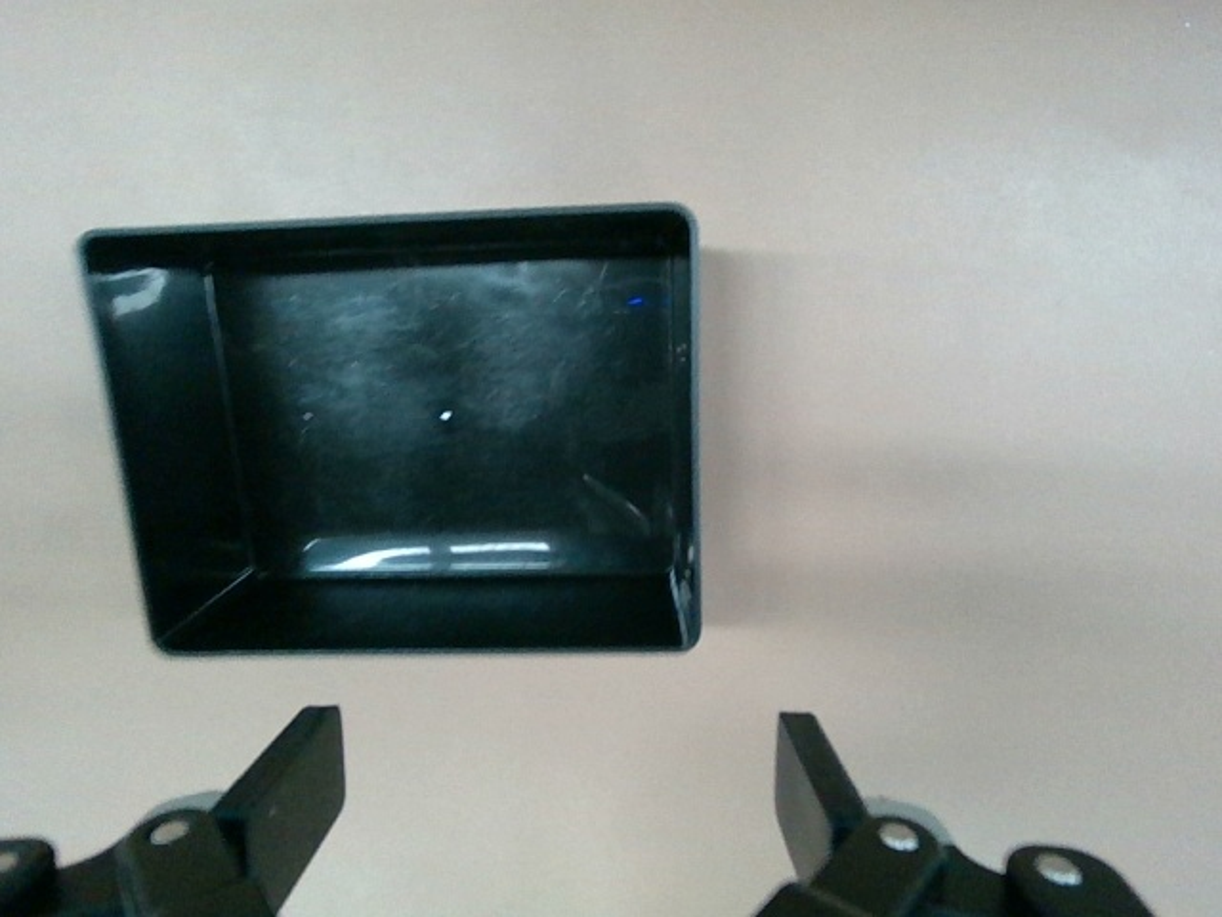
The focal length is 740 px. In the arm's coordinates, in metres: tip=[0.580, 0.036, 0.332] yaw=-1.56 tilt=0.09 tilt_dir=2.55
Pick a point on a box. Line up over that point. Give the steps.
Box: pixel (405, 430)
Spot straight below the gripper: (620, 454)
Gap right in the picture ≈ -0.145 m
Gap up in the picture ≈ 0.017 m
Picture right, in the arm's axes = (cos(yaw), sin(yaw)) = (cos(-1.56), sin(-1.56)) = (0.011, -1.000)
Picture up, in the arm's axes = (-sin(yaw), cos(yaw)) = (1.000, 0.011)
Move = gap right × picture right + gap up × picture up = -0.145 × (0.011, -1.000) + 0.017 × (1.000, 0.011) = (0.015, 0.145) m
Target = tip + move = (0.580, 0.036) + (0.015, 0.145) = (0.595, 0.181) m
Distance to move = √(0.015² + 0.145²) = 0.146 m
Lined up before the move (within 0.02 m)? 0.146 ≥ 0.02, so no
